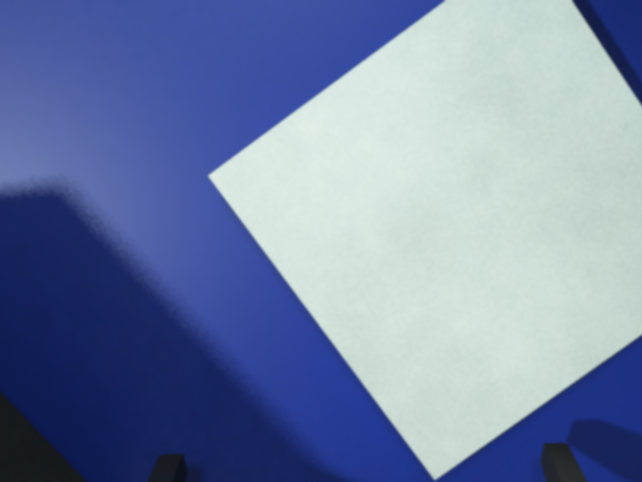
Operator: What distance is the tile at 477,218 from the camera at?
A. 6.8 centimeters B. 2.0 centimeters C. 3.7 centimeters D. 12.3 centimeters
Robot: D. 12.3 centimeters
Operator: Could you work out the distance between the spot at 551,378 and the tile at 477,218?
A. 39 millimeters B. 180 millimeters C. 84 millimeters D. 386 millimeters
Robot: A. 39 millimeters
